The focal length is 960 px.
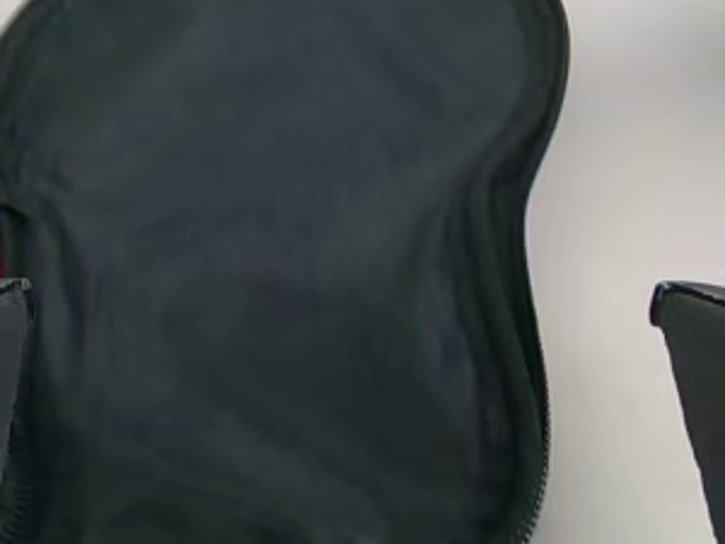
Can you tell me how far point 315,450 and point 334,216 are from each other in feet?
0.21

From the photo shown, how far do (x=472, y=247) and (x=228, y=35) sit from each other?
113mm

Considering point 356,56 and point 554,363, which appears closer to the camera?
point 554,363

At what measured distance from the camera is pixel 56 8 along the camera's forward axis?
11.86 inches

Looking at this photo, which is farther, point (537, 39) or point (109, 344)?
point (537, 39)

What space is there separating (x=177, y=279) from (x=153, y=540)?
0.07m

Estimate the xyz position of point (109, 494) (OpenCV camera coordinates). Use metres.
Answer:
(-0.051, 0.045, 0.188)

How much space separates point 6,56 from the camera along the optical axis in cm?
28.3

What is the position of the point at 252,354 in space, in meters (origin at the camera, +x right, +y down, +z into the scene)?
(-0.025, 0.018, 0.210)

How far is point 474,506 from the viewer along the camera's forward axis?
0.614ft

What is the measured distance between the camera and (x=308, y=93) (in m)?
0.27

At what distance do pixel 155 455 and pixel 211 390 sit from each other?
0.02m

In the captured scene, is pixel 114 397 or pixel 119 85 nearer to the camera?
pixel 114 397

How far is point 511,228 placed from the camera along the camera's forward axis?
0.23 m

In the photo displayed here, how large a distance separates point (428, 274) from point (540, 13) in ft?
0.37

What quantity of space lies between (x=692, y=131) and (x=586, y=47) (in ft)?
0.15

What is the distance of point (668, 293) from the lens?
10.8cm

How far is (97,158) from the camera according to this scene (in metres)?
0.26

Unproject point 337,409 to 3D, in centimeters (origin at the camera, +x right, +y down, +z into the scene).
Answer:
(-0.6, 2.9, 20.1)

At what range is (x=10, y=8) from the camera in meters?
0.32

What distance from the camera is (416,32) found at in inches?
11.34
